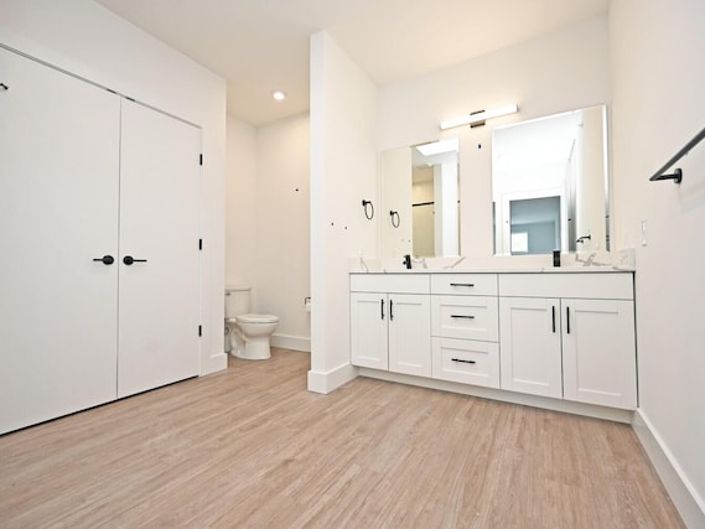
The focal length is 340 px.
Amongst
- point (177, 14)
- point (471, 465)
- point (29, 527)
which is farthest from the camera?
point (177, 14)

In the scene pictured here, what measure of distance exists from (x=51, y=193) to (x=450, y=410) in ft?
8.77

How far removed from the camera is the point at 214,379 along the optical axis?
2.75 meters

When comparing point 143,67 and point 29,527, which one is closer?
point 29,527

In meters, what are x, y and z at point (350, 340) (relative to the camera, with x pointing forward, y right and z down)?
(2.76, -0.02, 0.61)

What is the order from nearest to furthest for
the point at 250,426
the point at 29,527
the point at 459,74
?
the point at 29,527 < the point at 250,426 < the point at 459,74

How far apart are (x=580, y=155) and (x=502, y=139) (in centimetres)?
57

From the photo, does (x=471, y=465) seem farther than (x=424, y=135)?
No

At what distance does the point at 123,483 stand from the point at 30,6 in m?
2.54

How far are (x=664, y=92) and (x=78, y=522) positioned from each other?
103 inches

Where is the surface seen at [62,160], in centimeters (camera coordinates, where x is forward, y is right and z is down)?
(205, -171, -61)

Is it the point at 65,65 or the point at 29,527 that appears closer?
the point at 29,527

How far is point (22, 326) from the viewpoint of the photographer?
6.20ft

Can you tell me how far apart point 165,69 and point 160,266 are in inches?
59.7

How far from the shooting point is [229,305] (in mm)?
3564

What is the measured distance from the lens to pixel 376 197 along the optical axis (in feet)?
10.7

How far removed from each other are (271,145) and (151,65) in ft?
5.26

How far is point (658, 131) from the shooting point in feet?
4.59

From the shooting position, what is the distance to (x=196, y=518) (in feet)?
3.85

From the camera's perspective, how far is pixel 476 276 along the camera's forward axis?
89.6 inches

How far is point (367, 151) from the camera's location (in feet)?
10.2

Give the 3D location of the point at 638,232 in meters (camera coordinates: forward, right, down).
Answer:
(1.72, 1.45, -0.16)

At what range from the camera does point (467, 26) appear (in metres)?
2.47
